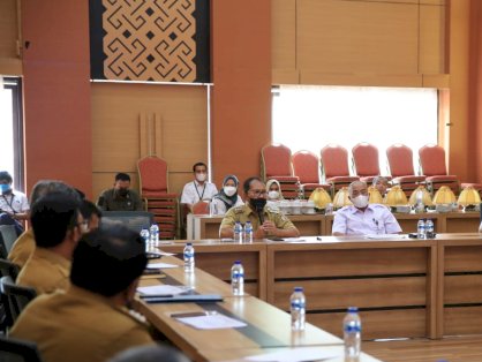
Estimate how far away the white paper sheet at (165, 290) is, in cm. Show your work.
Edge pixels: (137, 291), (193, 289)
Real size ≈ 27.9 cm
Size in pixels = √((193 − 137)² + (291 − 289)²) = 56 px
Focal length ≈ 940 px
Depth = focal length × real size / size in pixels = 940 × 27.9 / 56 = 468.3 cm
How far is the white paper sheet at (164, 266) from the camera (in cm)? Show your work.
Edge pixels: (147, 265), (178, 265)
Real size ≈ 19.4 cm
Size in pixels = 178 − 147 = 31 px
Depth = focal length × real size / size in pixels = 940 × 19.4 / 31 = 588.3 cm
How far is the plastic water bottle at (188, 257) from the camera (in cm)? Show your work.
Edge pixels: (188, 242), (189, 272)
Real size ≈ 17.9 cm
Size in pixels = √((189 − 188)² + (272 − 242)²) = 30 px
Depth = focal length × real size / size in pixels = 940 × 17.9 / 30 = 560.9 cm
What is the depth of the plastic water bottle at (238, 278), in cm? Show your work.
Edge pixels: (237, 260), (237, 296)
Real size ≈ 17.6 cm
Size in pixels = 296 − 260 = 36 px
Depth = focal length × real size / size in pixels = 940 × 17.6 / 36 = 459.6 cm
